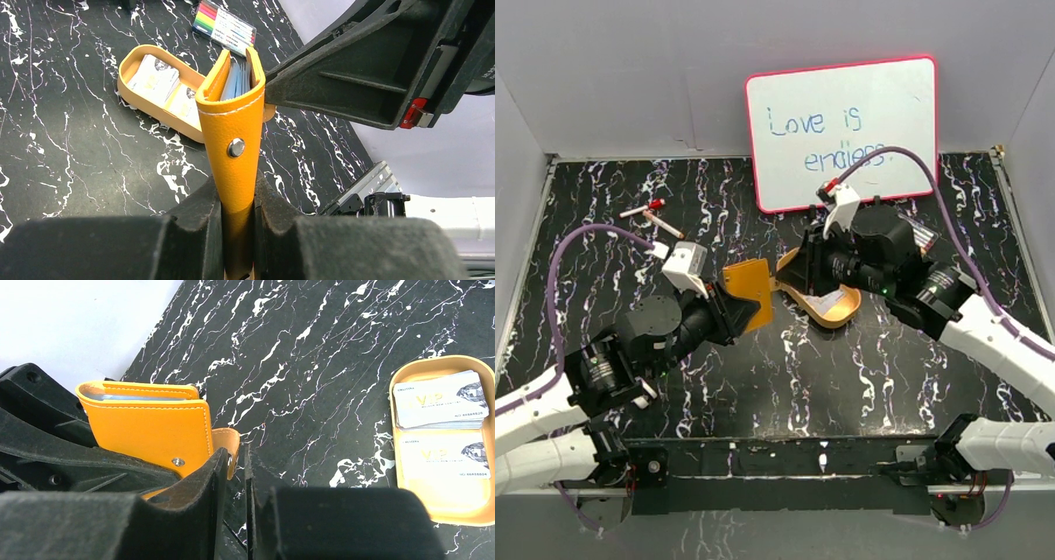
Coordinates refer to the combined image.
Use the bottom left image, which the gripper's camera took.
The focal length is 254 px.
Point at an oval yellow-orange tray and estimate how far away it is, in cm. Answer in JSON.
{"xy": [403, 473], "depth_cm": 32.0}
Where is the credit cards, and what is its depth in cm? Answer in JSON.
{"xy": [440, 399], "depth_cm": 30.3}
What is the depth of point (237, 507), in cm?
43.5
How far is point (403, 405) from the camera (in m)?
0.32
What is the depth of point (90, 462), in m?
0.16
